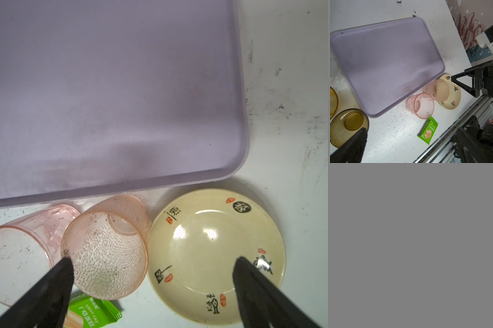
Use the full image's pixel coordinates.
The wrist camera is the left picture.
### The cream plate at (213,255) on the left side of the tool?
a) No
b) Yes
a) No

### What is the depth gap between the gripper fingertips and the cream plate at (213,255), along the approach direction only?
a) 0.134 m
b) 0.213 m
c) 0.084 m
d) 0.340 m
c) 0.084 m

